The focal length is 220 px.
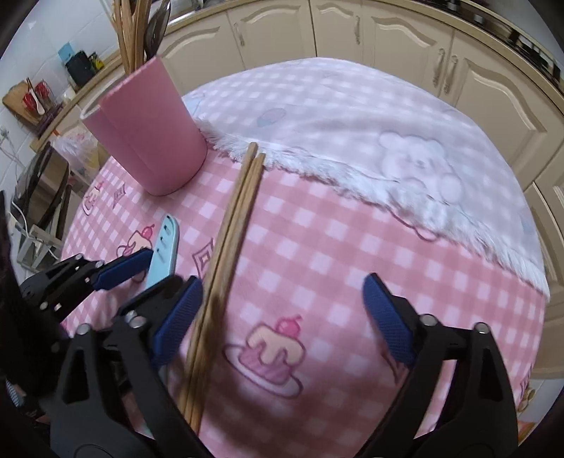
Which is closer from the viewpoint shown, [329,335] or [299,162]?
[329,335]

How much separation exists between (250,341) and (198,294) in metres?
0.044

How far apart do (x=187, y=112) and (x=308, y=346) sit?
201 mm

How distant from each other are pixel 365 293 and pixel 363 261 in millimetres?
23

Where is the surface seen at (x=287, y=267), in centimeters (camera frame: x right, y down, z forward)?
(0.2, 3.2, 13.5)

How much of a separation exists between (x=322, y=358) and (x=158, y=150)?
0.605ft

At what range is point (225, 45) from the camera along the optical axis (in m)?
0.789

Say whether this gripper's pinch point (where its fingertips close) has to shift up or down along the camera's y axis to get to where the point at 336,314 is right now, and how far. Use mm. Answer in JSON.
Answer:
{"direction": "down", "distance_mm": 21}

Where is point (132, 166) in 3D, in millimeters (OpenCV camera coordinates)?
(-127, -42, 146)

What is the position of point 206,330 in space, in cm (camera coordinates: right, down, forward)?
(-5.0, 7.3, 12.0)

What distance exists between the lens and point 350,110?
0.186 metres

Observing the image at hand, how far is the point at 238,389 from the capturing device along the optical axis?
102mm

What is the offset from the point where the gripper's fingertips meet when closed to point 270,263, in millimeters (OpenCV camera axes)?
(-10, -7, 9)

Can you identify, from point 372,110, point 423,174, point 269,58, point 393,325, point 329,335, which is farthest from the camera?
point 269,58

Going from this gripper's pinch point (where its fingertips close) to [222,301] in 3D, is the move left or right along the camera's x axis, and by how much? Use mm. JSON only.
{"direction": "left", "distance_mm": 41}

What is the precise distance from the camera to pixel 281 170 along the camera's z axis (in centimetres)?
16.9

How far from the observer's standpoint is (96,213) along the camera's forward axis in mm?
200

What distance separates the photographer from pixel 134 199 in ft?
0.629

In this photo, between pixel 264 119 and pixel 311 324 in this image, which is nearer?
pixel 311 324

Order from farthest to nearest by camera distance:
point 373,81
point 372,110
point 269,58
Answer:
1. point 269,58
2. point 373,81
3. point 372,110

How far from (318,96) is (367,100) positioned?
0.173 feet

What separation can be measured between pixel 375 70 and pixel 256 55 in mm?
982

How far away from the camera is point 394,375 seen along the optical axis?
0.298 ft

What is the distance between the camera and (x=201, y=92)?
0.265 m

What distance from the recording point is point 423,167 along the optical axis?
146 millimetres

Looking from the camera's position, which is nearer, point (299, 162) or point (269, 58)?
point (299, 162)

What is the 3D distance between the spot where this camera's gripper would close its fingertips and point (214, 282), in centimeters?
4.8
